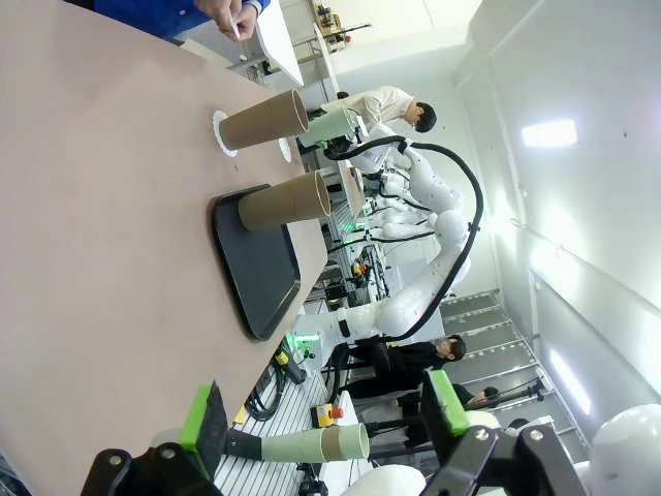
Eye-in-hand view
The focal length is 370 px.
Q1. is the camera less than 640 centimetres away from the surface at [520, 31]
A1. yes

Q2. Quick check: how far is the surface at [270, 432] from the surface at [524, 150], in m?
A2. about 3.948 metres

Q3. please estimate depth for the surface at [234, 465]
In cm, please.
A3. about 67.8 centimetres

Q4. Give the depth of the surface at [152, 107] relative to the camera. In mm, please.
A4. about 463 millimetres

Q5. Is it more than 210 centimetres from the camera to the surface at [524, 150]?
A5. yes

